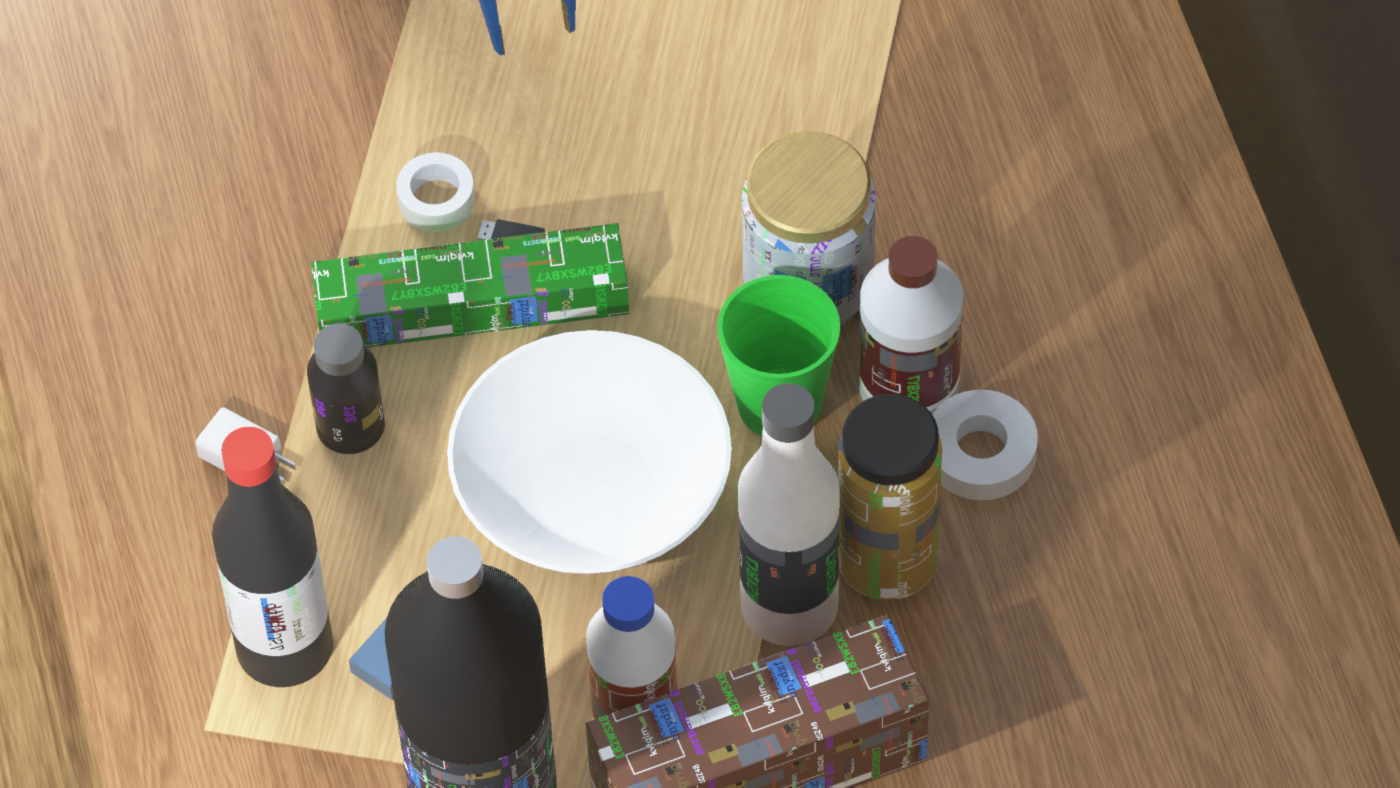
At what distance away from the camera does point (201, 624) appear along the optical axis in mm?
2983

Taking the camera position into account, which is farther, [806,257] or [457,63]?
[457,63]

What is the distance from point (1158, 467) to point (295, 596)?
0.554 meters

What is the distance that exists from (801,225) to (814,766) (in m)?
0.346

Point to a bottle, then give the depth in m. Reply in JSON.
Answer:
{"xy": [269, 568], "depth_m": 2.837}

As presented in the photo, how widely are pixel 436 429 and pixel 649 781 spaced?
33.0 centimetres

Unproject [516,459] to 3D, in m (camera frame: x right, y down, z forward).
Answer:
(-0.115, 0.041, 3.031)

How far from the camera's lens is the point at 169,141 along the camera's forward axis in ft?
10.419

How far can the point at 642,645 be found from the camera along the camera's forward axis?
9.280 feet

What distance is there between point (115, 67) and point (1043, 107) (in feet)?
2.012

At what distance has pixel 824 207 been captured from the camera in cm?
299.6

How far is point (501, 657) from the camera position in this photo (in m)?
2.681

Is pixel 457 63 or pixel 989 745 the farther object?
pixel 457 63

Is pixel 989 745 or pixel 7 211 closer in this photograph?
pixel 989 745

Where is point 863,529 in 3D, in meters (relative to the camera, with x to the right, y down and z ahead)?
(0.098, 0.081, 2.912)

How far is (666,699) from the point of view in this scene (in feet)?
9.385

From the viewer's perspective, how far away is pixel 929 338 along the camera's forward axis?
296.4 cm

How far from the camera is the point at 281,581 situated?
2.851 meters
